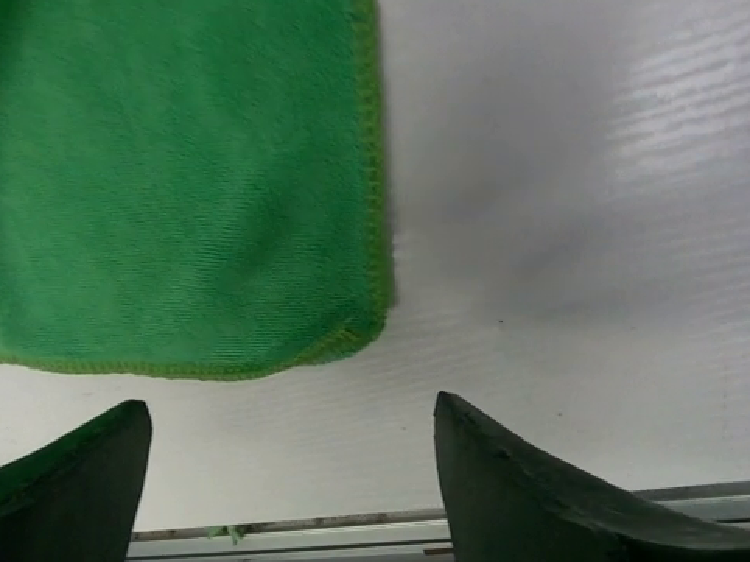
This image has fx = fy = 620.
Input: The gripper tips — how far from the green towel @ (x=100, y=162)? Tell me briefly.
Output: Straight-line range from the fingertips to the green towel @ (x=100, y=162): 9.2 cm.
